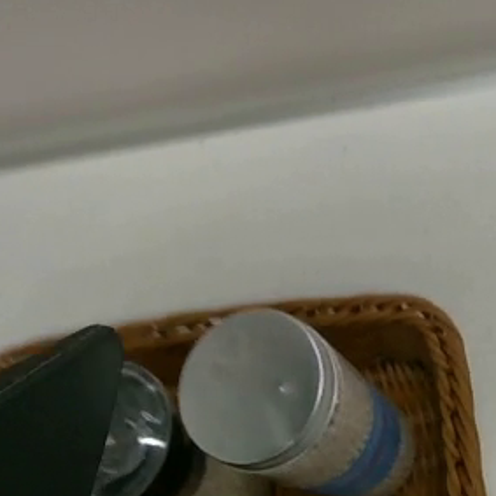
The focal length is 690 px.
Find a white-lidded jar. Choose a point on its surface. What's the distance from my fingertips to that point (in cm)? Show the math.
Where the fingertips would meet: pixel (314, 337), depth ≈ 14.9 cm
White-lidded jar: pixel (274, 403), depth ≈ 25.0 cm
Ahead = object depth − fingertip depth = 25.0 − 14.9 = 10.1 cm
Right of the fingertips ≈ -1.8 cm
Down from the fingertips ≈ 3.7 cm
Distance = √(ahead² + right² + down²) = √(10.1² + (-1.8)² + 3.7²) = 10.9 cm
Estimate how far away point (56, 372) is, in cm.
11.6
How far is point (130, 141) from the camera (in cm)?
55.3
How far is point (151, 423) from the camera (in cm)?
27.5
